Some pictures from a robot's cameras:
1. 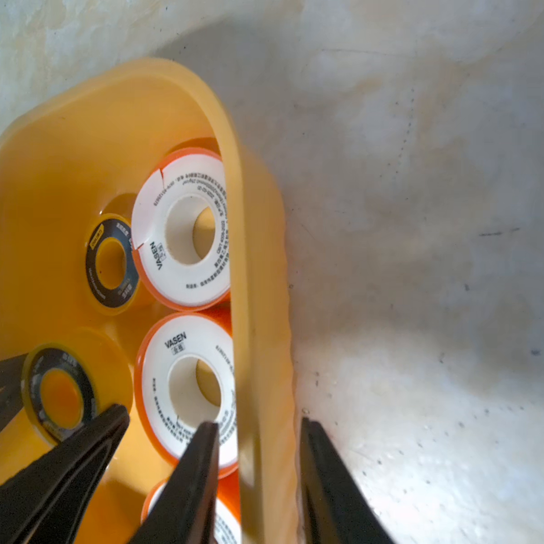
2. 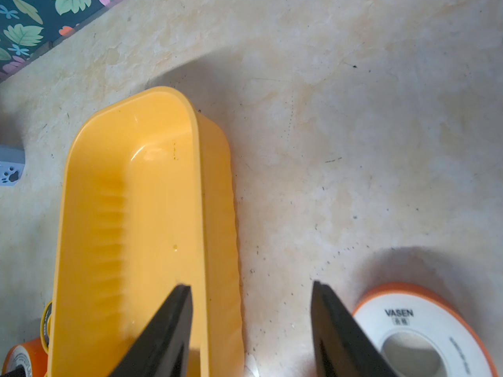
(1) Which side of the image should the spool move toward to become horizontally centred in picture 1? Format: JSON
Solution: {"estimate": "right"}
